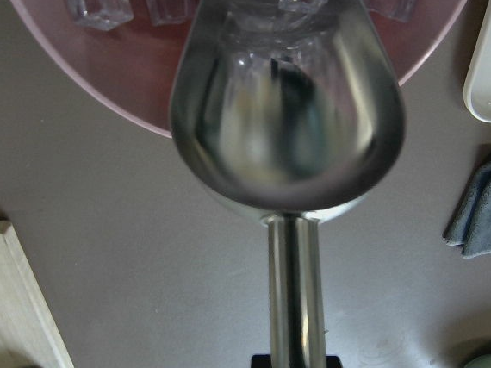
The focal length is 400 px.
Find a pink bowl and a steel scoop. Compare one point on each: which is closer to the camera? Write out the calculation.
Pink bowl: at (125, 65), depth: about 19.5 cm
Steel scoop: at (288, 114), depth: about 13.9 cm
Depths: 13.9 < 19.5
Closer: steel scoop
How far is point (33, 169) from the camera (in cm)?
28.8
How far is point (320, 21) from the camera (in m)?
0.158
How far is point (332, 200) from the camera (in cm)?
12.8
